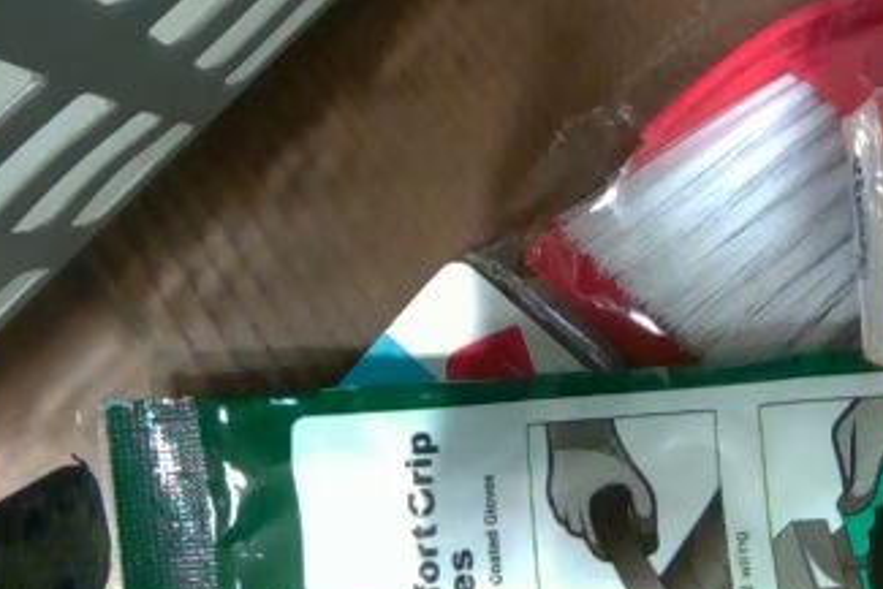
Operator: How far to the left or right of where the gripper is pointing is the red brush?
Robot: 4.7 cm to the right.
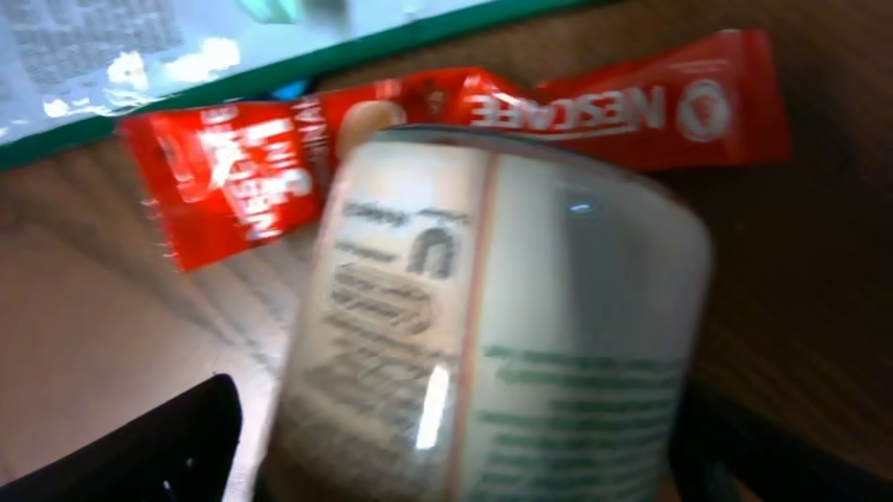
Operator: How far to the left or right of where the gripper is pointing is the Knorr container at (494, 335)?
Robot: 0.7 cm to the right.
